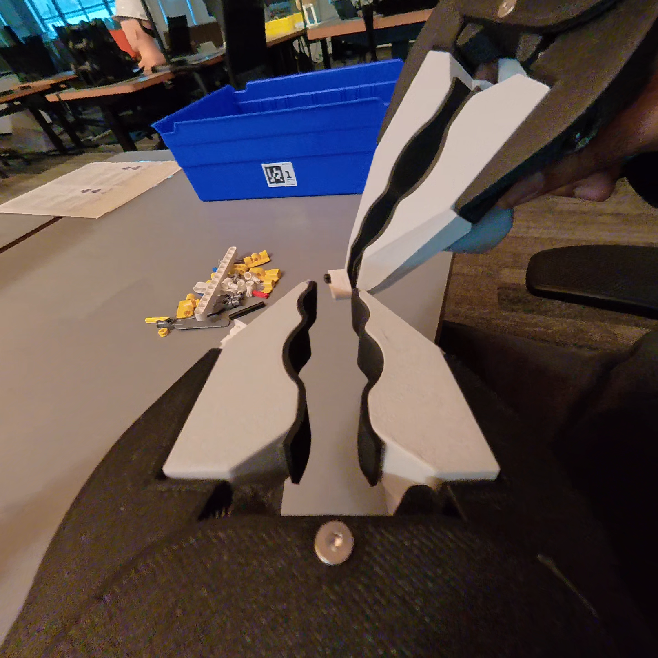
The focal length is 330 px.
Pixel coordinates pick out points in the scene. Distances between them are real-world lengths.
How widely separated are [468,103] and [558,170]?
0.04m

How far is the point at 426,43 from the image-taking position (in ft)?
0.42

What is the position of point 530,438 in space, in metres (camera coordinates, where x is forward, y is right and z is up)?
(0.071, 0.044, -0.024)

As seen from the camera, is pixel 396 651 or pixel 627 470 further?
pixel 627 470

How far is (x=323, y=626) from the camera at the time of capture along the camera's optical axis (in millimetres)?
43

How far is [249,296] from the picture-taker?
0.979 feet

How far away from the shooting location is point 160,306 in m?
0.31

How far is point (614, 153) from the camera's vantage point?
0.11 meters

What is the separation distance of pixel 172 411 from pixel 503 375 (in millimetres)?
263

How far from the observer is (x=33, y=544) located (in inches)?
7.18

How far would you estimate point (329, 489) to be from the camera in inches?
6.84

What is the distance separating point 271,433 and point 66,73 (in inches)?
212.14

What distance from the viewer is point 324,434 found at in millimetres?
195

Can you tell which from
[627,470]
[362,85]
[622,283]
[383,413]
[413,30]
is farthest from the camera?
[413,30]

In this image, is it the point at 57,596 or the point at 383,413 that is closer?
the point at 57,596

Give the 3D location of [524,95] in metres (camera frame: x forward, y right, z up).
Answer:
(0.094, 0.058, 0.070)

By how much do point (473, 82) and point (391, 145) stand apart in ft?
0.13

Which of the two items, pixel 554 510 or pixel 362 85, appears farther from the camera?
pixel 362 85

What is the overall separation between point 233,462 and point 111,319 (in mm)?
306

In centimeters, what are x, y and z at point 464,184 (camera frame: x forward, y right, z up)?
(10.6, 4.5, 4.8)

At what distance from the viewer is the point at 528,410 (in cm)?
24.0

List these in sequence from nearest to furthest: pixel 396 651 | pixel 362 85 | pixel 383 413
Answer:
1. pixel 396 651
2. pixel 383 413
3. pixel 362 85

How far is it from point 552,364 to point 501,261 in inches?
49.37
